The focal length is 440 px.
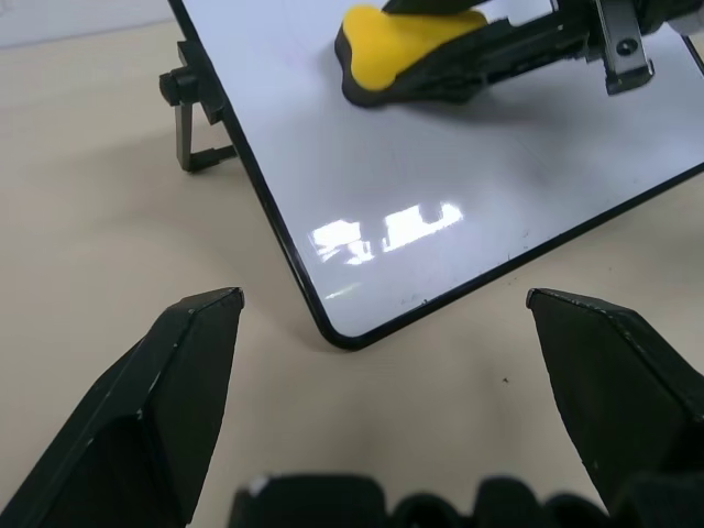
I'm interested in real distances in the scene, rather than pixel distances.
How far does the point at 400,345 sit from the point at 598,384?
0.346ft

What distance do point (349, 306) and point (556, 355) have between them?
90 millimetres

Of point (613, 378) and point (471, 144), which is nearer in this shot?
point (613, 378)

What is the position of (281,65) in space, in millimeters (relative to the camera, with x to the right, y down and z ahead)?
(-31, -88, 188)

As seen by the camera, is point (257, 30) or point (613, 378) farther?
point (257, 30)

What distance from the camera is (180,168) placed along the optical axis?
255 mm

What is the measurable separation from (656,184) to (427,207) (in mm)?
139

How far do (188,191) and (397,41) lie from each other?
0.453 ft

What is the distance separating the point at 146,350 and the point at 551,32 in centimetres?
17.1

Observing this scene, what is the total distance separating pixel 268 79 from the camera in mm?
185

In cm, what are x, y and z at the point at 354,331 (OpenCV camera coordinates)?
(0.1, 2.5, 16.9)

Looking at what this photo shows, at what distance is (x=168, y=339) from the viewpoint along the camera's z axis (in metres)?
0.070

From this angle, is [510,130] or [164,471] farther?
[510,130]

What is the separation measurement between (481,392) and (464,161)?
0.344 feet

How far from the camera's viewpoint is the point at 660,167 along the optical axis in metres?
0.236

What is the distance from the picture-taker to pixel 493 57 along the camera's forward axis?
0.164 meters

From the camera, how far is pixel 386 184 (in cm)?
18.9

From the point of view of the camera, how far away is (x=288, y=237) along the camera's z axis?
0.562 feet

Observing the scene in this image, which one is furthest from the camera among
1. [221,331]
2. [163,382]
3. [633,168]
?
[633,168]

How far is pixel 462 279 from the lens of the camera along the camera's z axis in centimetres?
18.7

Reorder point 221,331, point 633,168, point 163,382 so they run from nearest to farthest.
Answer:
point 163,382, point 221,331, point 633,168

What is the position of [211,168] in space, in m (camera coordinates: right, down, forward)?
(-0.082, -0.058, 0.255)

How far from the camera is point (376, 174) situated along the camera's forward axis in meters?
0.189
